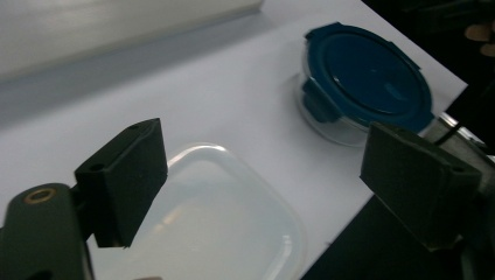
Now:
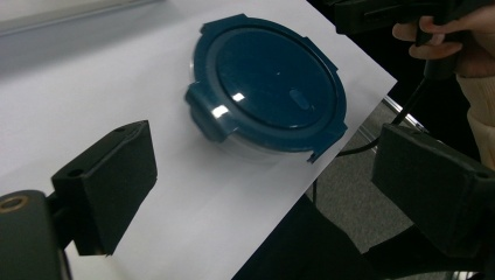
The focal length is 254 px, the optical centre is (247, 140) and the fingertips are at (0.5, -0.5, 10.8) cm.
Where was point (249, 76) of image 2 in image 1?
[352, 72]
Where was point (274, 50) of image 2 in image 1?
[367, 52]
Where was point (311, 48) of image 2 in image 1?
[395, 51]
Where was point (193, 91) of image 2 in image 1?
[312, 81]
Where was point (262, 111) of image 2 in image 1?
[366, 99]
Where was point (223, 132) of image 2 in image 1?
[338, 113]
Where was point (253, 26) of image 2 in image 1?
[347, 32]
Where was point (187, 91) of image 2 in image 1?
[306, 82]
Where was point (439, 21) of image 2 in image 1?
out of view
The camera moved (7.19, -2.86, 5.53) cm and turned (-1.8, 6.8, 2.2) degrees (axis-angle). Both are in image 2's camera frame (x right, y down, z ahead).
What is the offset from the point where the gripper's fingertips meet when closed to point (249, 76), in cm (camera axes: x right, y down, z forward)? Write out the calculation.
Same point in image 1: (352, 72)
Lens distortion: small
With the camera's turn undone = (352, 72) rotated by (1.8, -6.8, -2.2) degrees = (316, 63)
Parallax in x = 316 - 249 = 67 px
Pixels from centre = 316 - 247 = 69 px
Depth = (focal length * move right - pixels from centre * move ahead) / parallax = (254 * 7.19 - 69 * 5.53) / 67 = (1826.26 - 381.57) / 67 = 1444.69 / 67 = 21.6 cm
Right of the camera = (x - centre x) * depth / focal length = (249 - 247) * 21.6 / 254 = 0.2 cm
Down from the camera = (y - centre y) * depth / focal length = (76 - 140) * 21.6 / 254 = -5.4 cm
Offset = (right, down, depth) - fingertips = (0.2, -5.4, 21.6) - (0.5, -0.5, 10.8) = (-0.3, -4.9, 10.8) cm
Would closing now pinch that exact spot? no
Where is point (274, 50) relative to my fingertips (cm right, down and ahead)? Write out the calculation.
Same point in image 1: (367, 52)
Lens distortion: small
With the camera's turn undone = (367, 52) rotated by (1.8, -6.8, -2.2) degrees = (330, 43)
Parallax in x = 330 - 274 = 56 px
Pixels from centre = 330 - 247 = 83 px
Depth = (focal length * move right - pixels from centre * move ahead) / parallax = (254 * 7.19 - 83 * 5.53) / 56 = (1826.26 - 458.99) / 56 = 1367.27 / 56 = 24.4 cm
Right of the camera = (x - centre x) * depth / focal length = (274 - 247) * 24.4 / 254 = 2.6 cm
Down from the camera = (y - centre y) * depth / focal length = (50 - 140) * 24.4 / 254 = -8.6 cm
Offset = (right, down, depth) - fingertips = (2.6, -8.6, 24.4) - (0.5, -0.5, 10.8) = (2.1, -8.1, 13.6) cm
Would closing now pinch that exact spot? no
